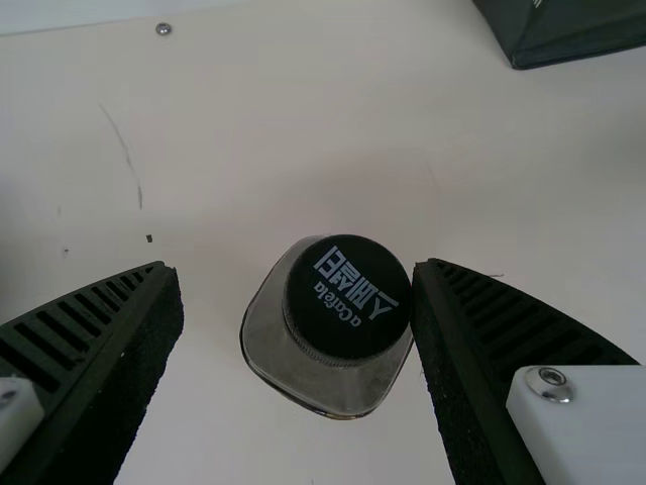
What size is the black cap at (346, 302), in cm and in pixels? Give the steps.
True span ≈ 3.7 cm
Endpoints: (346, 235), (346, 365)
Span in pixels = 365 − 235 = 130 px
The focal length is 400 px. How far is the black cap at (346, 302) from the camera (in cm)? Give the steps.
Depth = focal length × true span ÷ span in pixels = 400 × 3.7 ÷ 130 = 11.4 cm
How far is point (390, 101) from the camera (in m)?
0.352
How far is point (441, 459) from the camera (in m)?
0.252
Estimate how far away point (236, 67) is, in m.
0.350
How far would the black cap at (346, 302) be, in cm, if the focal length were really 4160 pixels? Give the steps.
Depth = focal length × true span ÷ span in pixels = 4160 × 3.7 ÷ 130 = 118.4 cm
